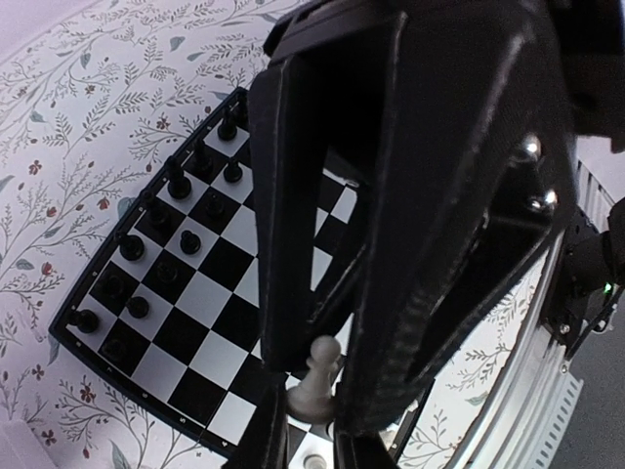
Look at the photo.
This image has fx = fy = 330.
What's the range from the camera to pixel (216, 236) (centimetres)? Close to 24.6 centimetres.
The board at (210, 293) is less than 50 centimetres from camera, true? yes
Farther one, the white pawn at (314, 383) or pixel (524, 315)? Looks like pixel (524, 315).
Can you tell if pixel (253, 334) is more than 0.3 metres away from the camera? no
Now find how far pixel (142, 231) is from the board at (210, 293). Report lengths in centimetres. Roughly 7.3 centimetres.
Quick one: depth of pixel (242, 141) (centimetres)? Around 28.2 centimetres.
